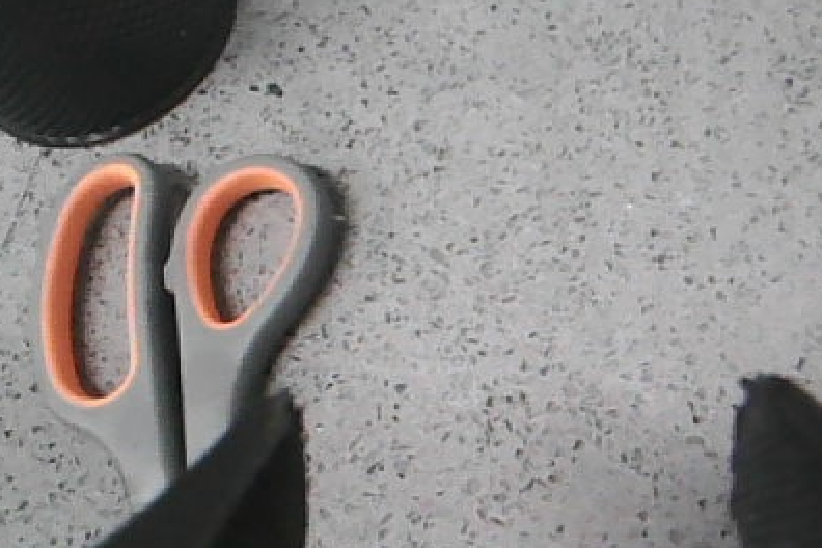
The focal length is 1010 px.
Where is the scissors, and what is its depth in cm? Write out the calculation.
Position in the image: (198, 368)
Opposite edges: (87, 431), (238, 160)
Apparent size = √((238 - 87)² + (431 - 160)²) = 310 px
Real size ≈ 7.3 cm
Distance = focal length × real size / apparent size = 1010 × 7.3 / 310 = 23.8 cm
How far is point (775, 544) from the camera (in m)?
0.079
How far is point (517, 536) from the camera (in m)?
0.217
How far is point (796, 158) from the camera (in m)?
0.246
